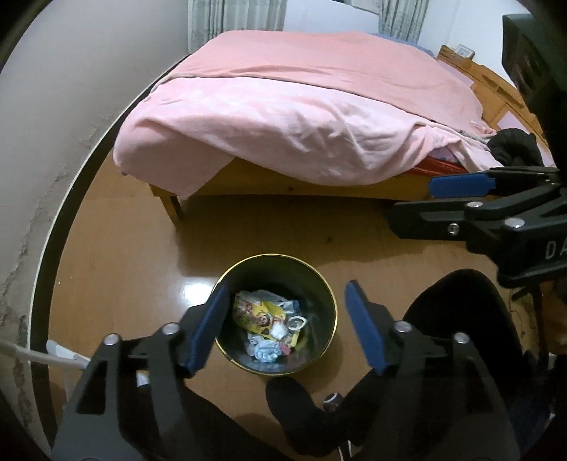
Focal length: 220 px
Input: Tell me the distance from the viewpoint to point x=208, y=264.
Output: 25.6 inches from the camera.
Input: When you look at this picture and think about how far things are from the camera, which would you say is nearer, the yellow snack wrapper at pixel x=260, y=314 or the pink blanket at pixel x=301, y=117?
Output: The pink blanket sits closer.
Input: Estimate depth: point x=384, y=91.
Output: It's about 28.6 inches away.
